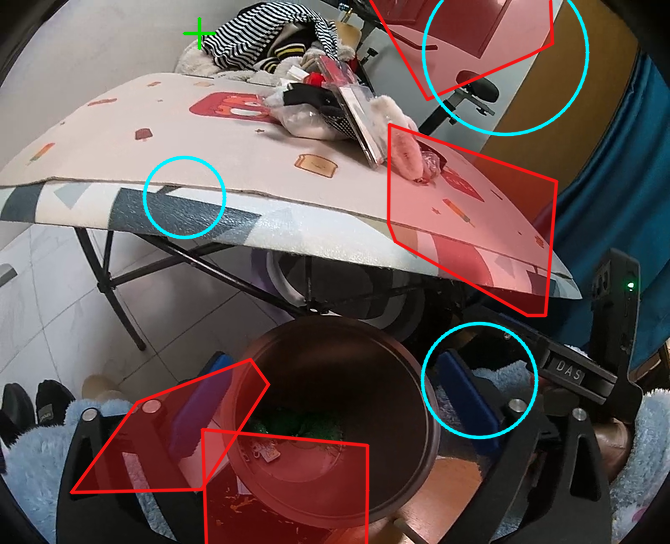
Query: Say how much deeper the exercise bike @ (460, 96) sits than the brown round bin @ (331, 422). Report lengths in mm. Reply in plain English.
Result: Along the optical axis, the exercise bike @ (460, 96) is offset behind the brown round bin @ (331, 422) by 352 mm.
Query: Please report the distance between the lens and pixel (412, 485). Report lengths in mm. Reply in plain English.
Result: As far as I can tell, pixel (412, 485) is 215 mm from the camera.
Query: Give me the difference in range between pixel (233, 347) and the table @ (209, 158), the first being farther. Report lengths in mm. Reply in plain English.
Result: The depth of pixel (233, 347) minus the depth of the table @ (209, 158) comes out to 397 mm.
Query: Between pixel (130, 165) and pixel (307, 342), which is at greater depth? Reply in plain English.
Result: When pixel (130, 165) and pixel (307, 342) are compared by camera distance, the farther is pixel (307, 342).
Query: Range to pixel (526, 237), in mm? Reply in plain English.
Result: Relative to the camera, pixel (526, 237) sits at a depth of 369 mm.
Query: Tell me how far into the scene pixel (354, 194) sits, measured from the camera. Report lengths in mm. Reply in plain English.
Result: The distance from the camera to pixel (354, 194) is 225 mm.
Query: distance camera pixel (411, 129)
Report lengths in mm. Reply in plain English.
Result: The camera's distance to pixel (411, 129) comes out to 266 mm.
